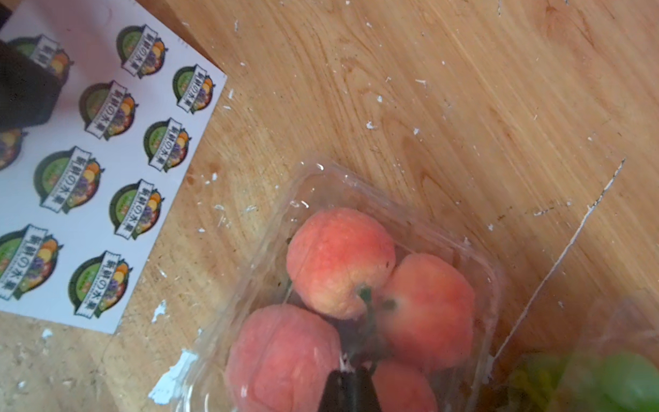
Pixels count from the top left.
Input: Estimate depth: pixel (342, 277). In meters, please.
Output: 0.143
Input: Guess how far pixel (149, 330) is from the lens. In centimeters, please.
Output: 15.1
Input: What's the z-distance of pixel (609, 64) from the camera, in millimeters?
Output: 263
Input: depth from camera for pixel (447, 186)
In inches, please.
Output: 7.9
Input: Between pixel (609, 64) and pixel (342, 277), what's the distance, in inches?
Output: 10.9
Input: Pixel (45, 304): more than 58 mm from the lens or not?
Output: yes
